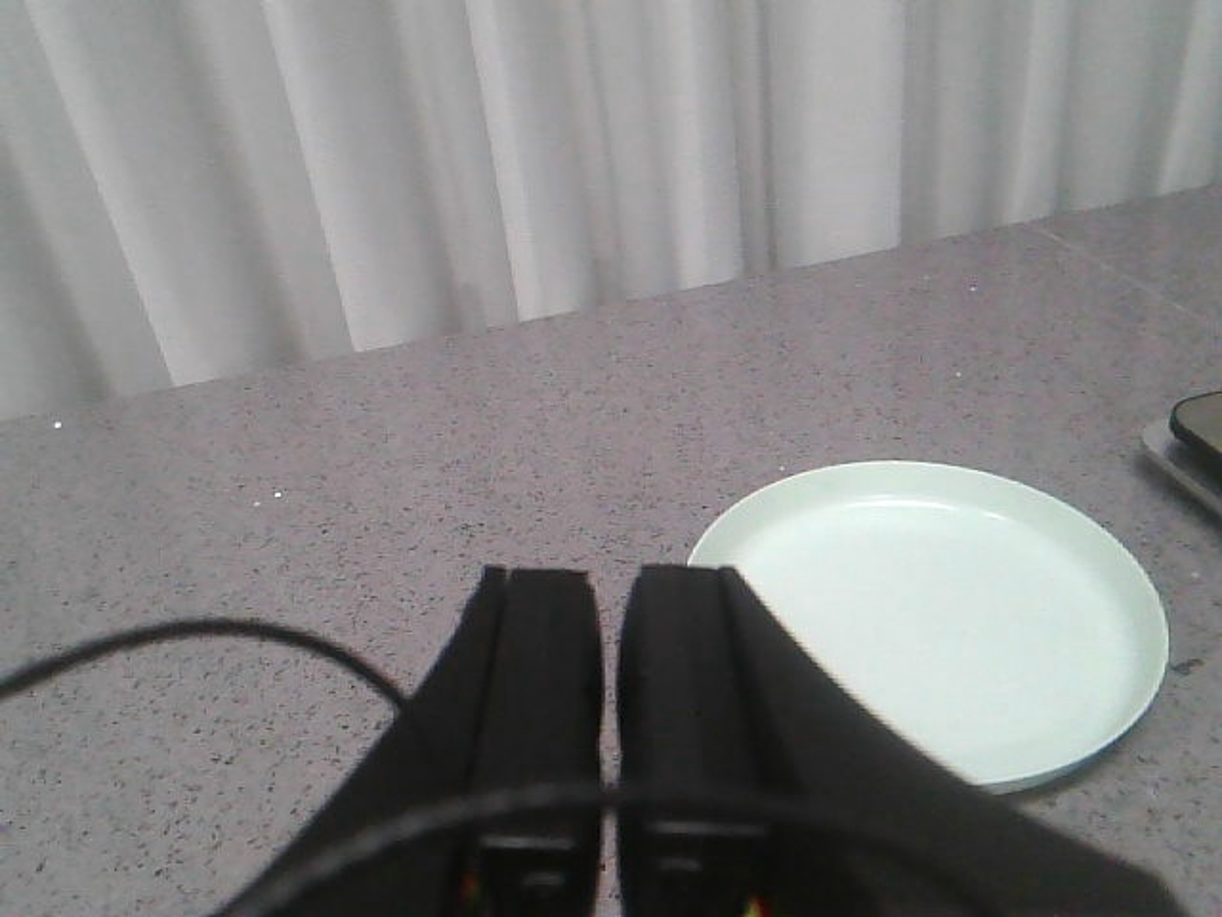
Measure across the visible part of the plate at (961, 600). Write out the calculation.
Actual size ≈ 17.7 cm
Opposite edges: (806, 472), (1124, 732)
Size in the image = √((1124 - 806)² + (732 - 472)²) = 411 px
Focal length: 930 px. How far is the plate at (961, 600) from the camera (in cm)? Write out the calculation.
Distance = focal length · actual size / size in the image = 930 · 17.7 / 411 = 40.1 cm
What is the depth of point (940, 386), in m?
0.551
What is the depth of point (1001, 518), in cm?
42.9
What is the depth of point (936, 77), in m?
0.696
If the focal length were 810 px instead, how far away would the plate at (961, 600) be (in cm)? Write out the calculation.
Distance = focal length · actual size / size in the image = 810 · 17.7 / 411 = 34.9 cm
